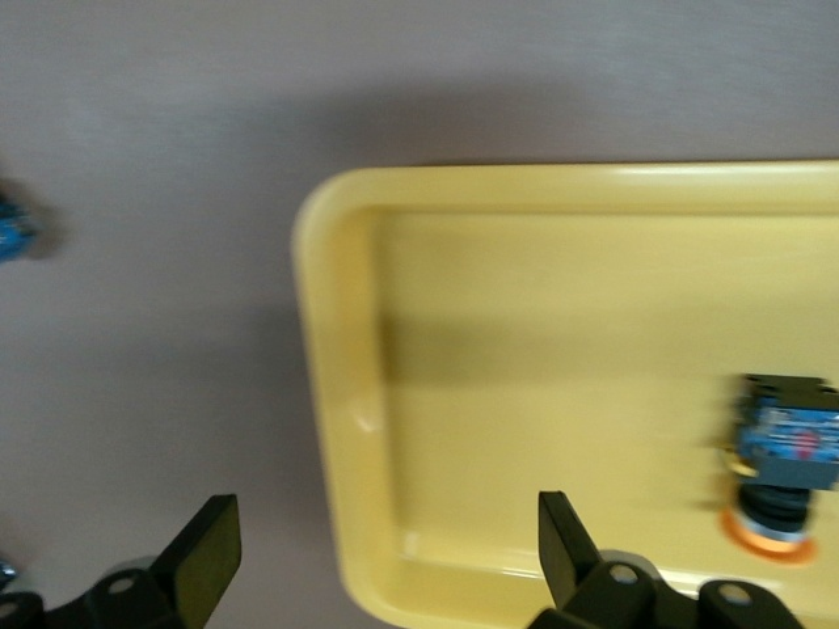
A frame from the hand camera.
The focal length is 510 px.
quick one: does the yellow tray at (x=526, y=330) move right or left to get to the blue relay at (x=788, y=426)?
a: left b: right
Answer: b
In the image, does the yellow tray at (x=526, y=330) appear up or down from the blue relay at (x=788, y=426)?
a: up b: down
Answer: a
